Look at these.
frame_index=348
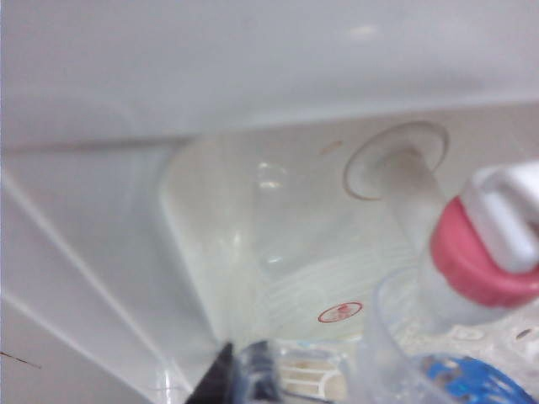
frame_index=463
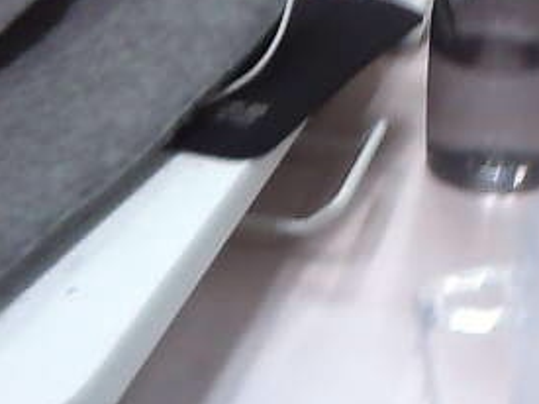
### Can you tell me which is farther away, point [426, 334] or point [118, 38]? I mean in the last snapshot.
The more distant is point [118, 38].

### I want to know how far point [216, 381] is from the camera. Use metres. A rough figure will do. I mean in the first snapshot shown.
Estimated at 0.08 m.

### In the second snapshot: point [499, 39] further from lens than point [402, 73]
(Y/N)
N

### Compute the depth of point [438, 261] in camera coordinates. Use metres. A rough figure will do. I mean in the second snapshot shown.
Point [438, 261] sits about 0.39 m away.

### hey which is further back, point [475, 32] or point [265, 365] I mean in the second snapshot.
The farther one is point [475, 32].

